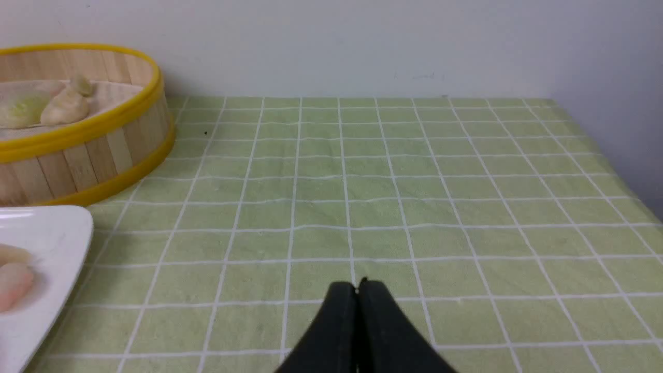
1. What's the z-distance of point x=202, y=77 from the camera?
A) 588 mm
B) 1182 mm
A)
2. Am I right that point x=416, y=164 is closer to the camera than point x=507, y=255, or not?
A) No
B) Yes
A)
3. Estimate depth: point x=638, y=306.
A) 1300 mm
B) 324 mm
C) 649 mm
B)
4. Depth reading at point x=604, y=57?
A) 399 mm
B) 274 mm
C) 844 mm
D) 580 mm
D)
